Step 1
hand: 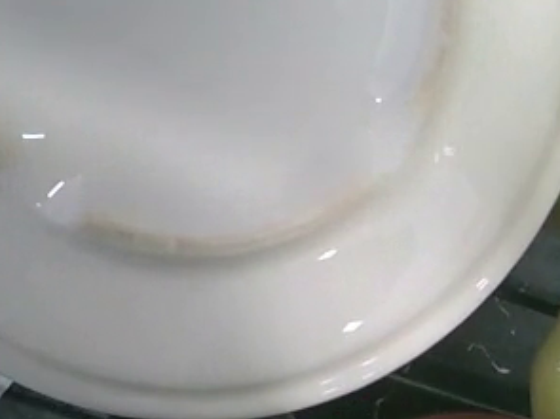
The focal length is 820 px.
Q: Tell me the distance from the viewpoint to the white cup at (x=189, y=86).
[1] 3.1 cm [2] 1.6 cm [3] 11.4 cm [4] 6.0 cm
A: [3] 11.4 cm
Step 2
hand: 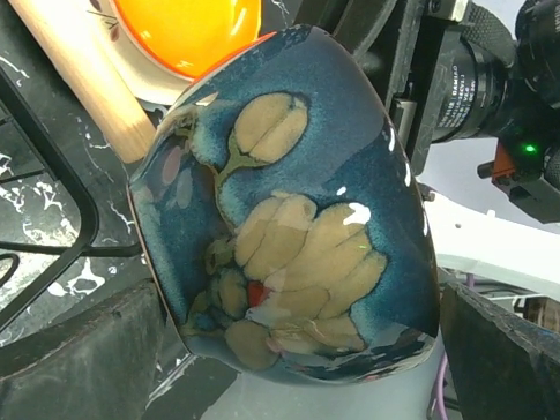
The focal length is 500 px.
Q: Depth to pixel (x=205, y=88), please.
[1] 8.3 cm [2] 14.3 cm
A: [2] 14.3 cm
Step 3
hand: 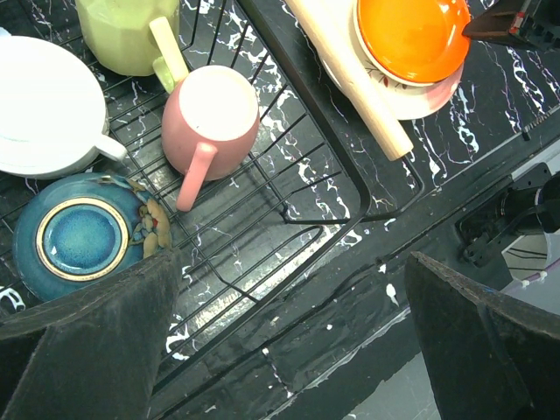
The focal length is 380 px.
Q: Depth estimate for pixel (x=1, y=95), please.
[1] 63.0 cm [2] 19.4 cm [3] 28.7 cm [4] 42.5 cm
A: [3] 28.7 cm
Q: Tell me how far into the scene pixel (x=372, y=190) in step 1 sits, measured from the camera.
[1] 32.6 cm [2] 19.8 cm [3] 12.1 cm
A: [3] 12.1 cm
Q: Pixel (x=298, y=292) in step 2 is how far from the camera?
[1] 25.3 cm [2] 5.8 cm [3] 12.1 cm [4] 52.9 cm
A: [3] 12.1 cm
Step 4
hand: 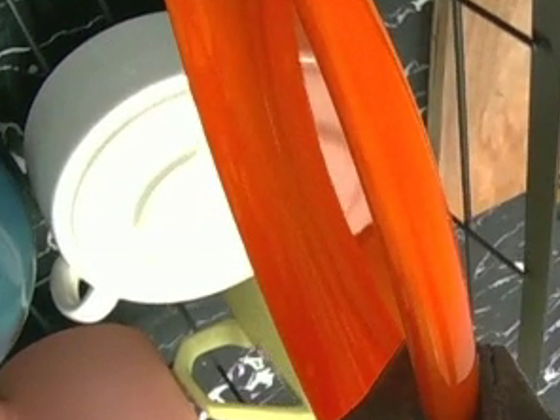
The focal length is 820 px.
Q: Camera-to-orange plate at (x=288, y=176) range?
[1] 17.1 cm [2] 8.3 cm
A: [1] 17.1 cm
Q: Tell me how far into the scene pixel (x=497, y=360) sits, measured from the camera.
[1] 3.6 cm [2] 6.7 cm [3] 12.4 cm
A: [3] 12.4 cm
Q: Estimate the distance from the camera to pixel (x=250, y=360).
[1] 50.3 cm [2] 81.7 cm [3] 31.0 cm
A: [1] 50.3 cm
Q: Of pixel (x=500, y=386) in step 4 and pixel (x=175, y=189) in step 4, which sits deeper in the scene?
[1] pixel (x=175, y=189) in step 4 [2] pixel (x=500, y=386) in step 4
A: [1] pixel (x=175, y=189) in step 4
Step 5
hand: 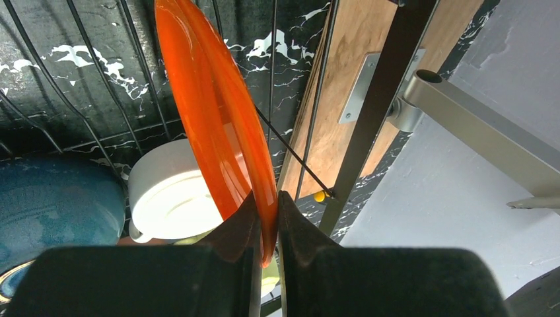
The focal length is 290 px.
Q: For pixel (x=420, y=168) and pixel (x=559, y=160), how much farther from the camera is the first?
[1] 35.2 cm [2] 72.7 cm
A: [1] 35.2 cm
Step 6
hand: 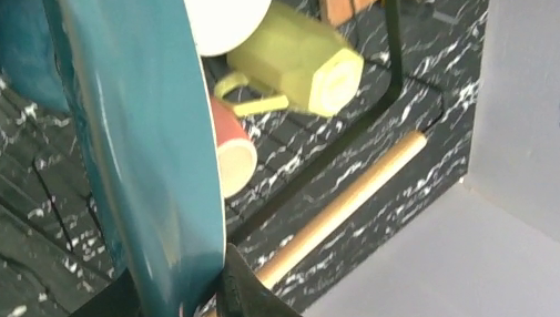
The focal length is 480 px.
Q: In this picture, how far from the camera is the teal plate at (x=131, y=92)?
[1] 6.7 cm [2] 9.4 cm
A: [2] 9.4 cm
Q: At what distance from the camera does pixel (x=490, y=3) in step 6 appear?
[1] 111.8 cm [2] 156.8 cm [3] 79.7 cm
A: [3] 79.7 cm
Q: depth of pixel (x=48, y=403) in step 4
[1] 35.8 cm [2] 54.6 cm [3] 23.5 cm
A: [1] 35.8 cm
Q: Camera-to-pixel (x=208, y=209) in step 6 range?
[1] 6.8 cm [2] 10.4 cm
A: [2] 10.4 cm
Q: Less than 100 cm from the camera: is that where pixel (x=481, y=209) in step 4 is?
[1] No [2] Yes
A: [2] Yes
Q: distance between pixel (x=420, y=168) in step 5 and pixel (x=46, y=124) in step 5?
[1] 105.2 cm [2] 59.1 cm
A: [2] 59.1 cm
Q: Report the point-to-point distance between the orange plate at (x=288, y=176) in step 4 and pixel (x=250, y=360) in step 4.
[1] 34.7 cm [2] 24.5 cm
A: [1] 34.7 cm
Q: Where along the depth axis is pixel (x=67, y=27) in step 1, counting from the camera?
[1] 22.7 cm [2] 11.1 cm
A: [2] 11.1 cm
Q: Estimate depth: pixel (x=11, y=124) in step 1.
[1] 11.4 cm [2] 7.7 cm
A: [1] 11.4 cm
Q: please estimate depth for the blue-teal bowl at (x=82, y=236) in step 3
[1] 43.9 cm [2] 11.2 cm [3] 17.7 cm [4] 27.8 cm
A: [4] 27.8 cm
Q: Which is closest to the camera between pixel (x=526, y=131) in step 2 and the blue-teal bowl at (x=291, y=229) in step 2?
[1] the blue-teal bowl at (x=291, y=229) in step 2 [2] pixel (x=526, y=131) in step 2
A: [1] the blue-teal bowl at (x=291, y=229) in step 2
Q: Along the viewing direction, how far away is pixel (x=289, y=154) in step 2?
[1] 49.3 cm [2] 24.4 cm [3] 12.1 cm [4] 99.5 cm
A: [3] 12.1 cm
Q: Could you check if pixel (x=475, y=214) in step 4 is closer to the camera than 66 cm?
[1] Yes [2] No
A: [1] Yes
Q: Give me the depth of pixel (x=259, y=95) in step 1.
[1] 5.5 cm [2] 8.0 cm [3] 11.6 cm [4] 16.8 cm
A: [3] 11.6 cm
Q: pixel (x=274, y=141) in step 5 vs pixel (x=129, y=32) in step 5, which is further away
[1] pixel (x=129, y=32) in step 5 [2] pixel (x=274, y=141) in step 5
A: [2] pixel (x=274, y=141) in step 5
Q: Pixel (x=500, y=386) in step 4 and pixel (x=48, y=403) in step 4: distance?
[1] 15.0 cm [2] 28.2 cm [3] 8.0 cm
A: [2] 28.2 cm
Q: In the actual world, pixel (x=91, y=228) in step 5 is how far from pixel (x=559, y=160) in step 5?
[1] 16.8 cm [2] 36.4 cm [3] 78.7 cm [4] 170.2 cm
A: [2] 36.4 cm
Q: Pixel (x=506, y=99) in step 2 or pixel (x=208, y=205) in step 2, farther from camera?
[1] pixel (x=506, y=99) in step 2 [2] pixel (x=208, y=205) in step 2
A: [1] pixel (x=506, y=99) in step 2
